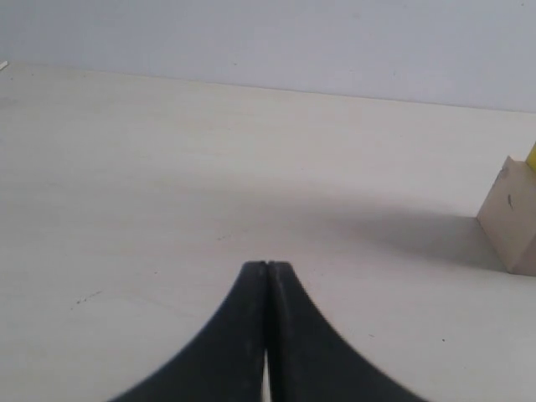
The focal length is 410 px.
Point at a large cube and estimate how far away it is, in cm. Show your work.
Position in the image: (511, 219)
Endpoints: (506, 159), (506, 269)
Apparent size = 269 - 159 = 110 px
Actual size ≈ 10.5 cm
Depth = focal length * actual size / apparent size = 410 * 10.5 / 110 = 39.1 cm
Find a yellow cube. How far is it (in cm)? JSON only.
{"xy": [531, 157], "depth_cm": 38.4}
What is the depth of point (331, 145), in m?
0.543
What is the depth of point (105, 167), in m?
0.453
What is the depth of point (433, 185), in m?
0.488
